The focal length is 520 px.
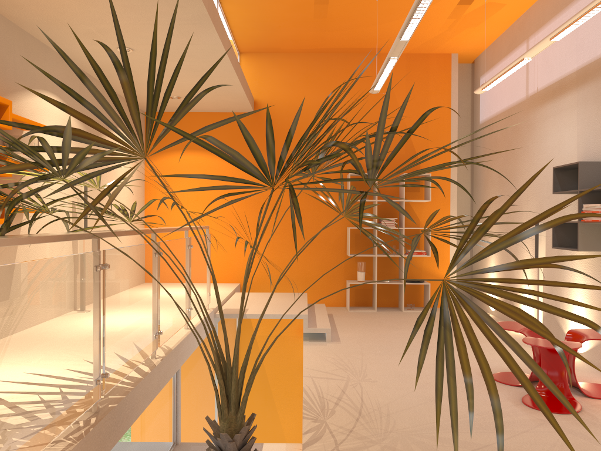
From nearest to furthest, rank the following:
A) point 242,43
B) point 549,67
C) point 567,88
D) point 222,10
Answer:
point 567,88, point 549,67, point 222,10, point 242,43

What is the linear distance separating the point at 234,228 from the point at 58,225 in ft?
10.1

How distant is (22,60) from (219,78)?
214 centimetres

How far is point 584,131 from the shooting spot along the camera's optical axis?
4952 mm

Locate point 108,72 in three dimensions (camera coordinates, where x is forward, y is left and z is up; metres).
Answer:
(5.80, 2.14, 1.70)

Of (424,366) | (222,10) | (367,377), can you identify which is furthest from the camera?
(222,10)

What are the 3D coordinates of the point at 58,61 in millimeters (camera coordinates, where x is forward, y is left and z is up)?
(5134, 2388, 1612)

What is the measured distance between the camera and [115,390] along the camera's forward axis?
295cm

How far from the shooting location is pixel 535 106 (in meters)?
6.00

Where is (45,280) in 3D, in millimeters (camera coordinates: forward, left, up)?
(2020, 990, -213)

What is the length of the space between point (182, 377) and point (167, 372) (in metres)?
0.69

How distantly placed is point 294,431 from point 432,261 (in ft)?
11.0

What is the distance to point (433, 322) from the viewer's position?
5.82 feet

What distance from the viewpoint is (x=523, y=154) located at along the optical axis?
6.33 meters

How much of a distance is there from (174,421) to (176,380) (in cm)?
32

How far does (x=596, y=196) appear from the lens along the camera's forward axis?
4.56m

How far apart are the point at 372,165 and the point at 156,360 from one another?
7.46 ft

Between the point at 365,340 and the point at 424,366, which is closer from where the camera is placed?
the point at 424,366

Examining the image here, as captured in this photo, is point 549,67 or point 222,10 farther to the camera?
point 222,10

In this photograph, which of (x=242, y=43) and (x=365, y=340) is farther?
(x=242, y=43)

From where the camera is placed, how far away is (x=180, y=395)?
13.5 feet

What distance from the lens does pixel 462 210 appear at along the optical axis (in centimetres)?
840

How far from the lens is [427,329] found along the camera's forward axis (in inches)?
69.6
